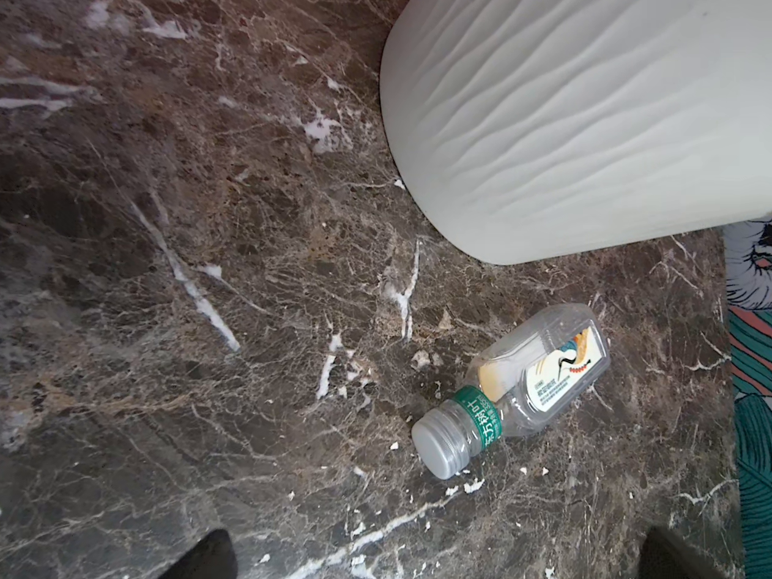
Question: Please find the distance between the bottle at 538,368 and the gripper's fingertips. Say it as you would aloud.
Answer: twenty-one centimetres

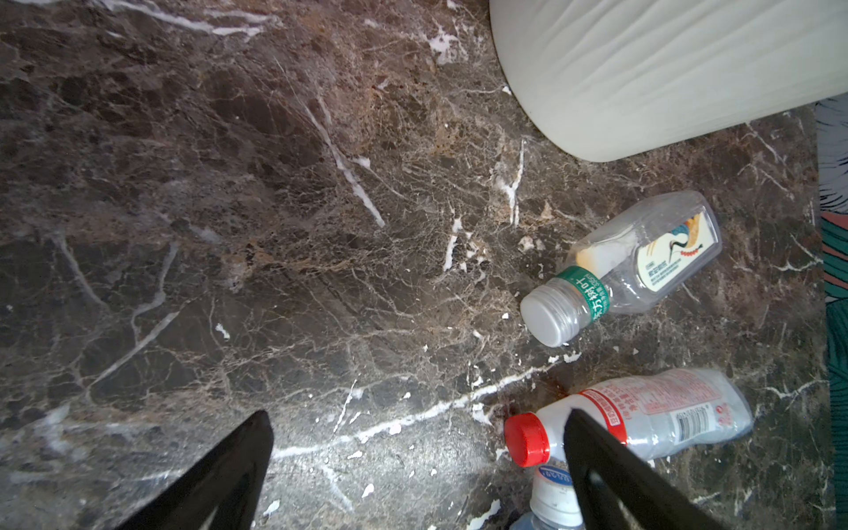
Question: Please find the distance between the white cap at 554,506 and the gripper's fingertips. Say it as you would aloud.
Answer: seventeen centimetres

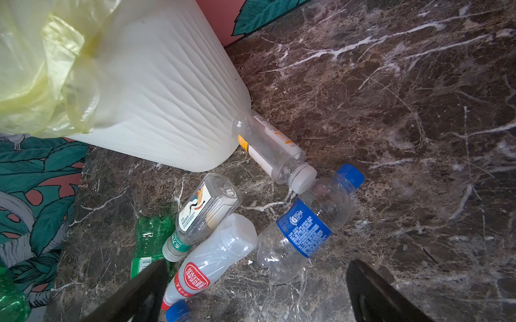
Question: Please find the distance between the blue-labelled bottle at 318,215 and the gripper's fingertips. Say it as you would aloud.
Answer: thirteen centimetres

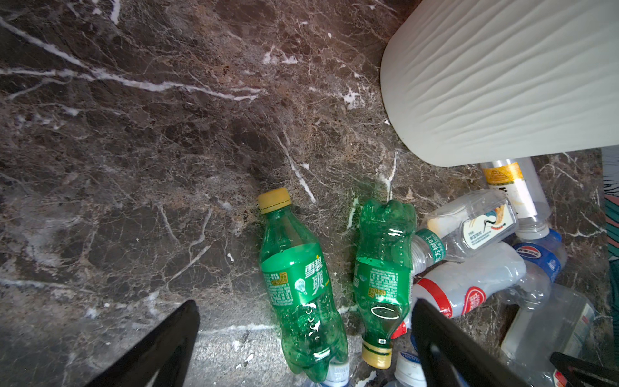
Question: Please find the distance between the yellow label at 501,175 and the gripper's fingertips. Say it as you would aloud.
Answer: forty centimetres

